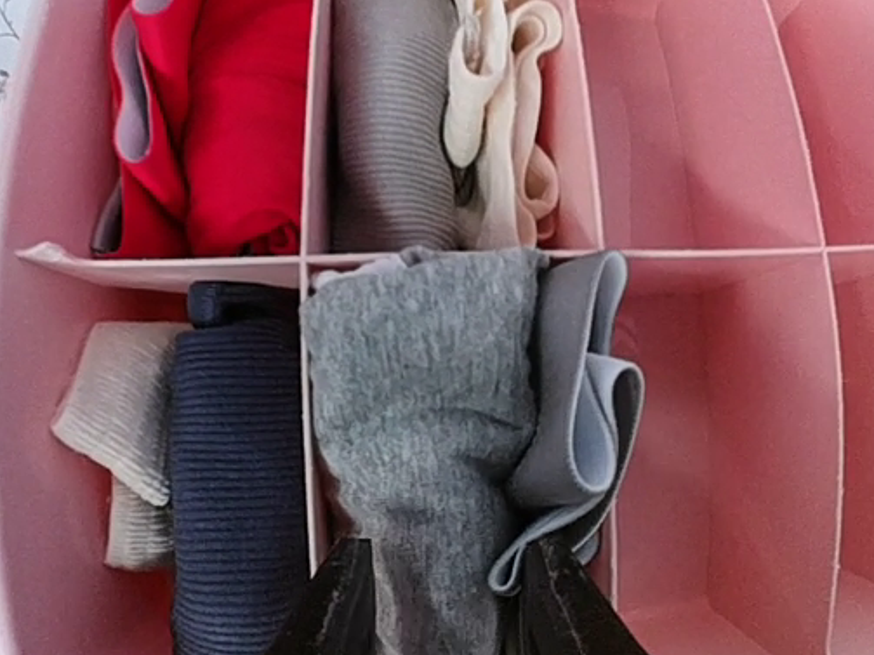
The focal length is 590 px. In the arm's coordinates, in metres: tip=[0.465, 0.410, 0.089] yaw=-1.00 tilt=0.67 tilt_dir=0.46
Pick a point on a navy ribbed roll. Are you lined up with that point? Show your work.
Navy ribbed roll: at (238, 496)
Spot straight below the gripper: (447, 554)
Offset right in the picture ≈ -0.043 m
Offset up in the picture ≈ 0.007 m
Picture right, in the arm's axes = (cos(yaw), sin(yaw)) = (cos(-1.00), sin(-1.00)) = (0.540, -0.841)
Picture up, in the arm's axes = (-sin(yaw), cos(yaw)) = (0.841, 0.540)
Move = offset right × picture right + offset up × picture up = -0.043 × (0.540, -0.841) + 0.007 × (0.841, 0.540) = (-0.017, 0.040) m
Target = tip + move = (0.465, 0.410) + (-0.017, 0.040) = (0.448, 0.450) m
Distance to move = √((-0.017)² + 0.040²) = 0.043 m
Lined up (within 0.02 m)? 0.043 ≥ 0.02, so no
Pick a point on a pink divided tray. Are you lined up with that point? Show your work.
Pink divided tray: at (768, 120)
Spot straight below the gripper: (447, 554)
Offset right in the picture ≈ 0.089 m
Offset up in the picture ≈ 0.095 m
Picture right, in the arm's axes = (cos(yaw), sin(yaw)) = (cos(-1.00), sin(-1.00)) = (0.540, -0.841)
Picture up, in the arm's axes = (-sin(yaw), cos(yaw)) = (0.841, 0.540)
Move = offset right × picture right + offset up × picture up = 0.089 × (0.540, -0.841) + 0.095 × (0.841, 0.540) = (0.128, -0.024) m
Target = tip + move = (0.465, 0.410) + (0.128, -0.024) = (0.593, 0.386) m
Distance to move = √(0.128² + (-0.024)²) = 0.130 m
Lined up (within 0.02 m)? 0.130 ≥ 0.02, so no
